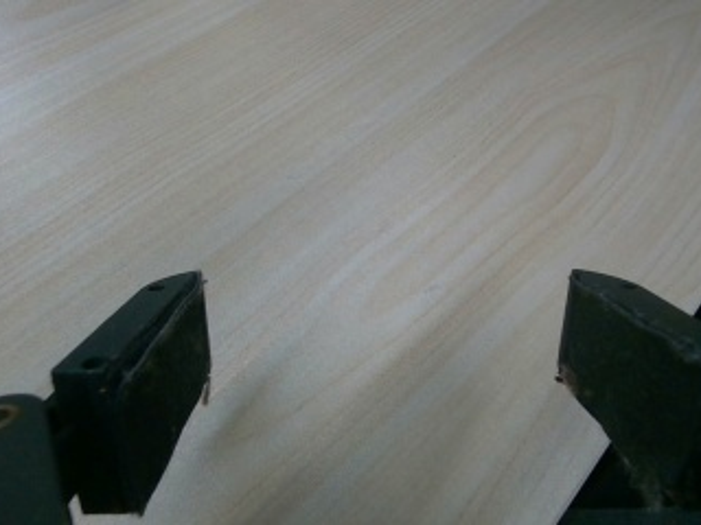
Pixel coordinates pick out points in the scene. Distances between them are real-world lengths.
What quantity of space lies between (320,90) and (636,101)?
119mm

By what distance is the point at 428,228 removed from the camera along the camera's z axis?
0.146 m

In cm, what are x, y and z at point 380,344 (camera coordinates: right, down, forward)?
(0.8, 2.2, 12.7)

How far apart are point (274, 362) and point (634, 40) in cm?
19.6

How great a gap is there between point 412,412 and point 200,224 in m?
0.081

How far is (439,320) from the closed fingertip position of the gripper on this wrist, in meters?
0.025

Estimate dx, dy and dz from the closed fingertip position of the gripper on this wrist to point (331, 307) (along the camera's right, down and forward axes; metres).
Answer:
(-0.014, 0.005, 0.018)

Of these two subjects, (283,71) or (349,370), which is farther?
(283,71)

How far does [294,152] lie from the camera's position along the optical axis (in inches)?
6.19

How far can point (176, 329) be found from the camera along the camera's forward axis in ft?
0.261

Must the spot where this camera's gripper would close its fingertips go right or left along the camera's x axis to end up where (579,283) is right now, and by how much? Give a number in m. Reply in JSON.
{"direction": "right", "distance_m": 0.031}

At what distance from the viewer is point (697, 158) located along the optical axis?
167 mm

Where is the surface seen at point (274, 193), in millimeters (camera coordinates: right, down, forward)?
(-24, -22, 149)

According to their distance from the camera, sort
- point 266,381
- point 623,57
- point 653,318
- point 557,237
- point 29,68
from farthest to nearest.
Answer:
point 623,57
point 29,68
point 557,237
point 266,381
point 653,318

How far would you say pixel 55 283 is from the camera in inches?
5.10

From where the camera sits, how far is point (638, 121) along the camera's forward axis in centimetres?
17.4

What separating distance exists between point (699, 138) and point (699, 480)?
6.09 inches

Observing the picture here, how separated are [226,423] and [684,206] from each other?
157mm

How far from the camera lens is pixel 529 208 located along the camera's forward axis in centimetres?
15.2

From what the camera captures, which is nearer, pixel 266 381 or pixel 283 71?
pixel 266 381

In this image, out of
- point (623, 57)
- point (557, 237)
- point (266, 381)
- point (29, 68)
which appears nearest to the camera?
point (266, 381)

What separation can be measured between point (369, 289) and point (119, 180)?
8.5 cm

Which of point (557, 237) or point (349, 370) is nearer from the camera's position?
point (349, 370)

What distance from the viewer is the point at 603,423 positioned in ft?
0.270

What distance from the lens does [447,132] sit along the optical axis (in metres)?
0.166

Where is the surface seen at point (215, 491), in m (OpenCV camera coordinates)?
(-0.031, 0.052, 0.108)

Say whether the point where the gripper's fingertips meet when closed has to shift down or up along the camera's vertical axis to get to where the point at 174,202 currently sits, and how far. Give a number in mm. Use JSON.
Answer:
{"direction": "up", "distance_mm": 26}
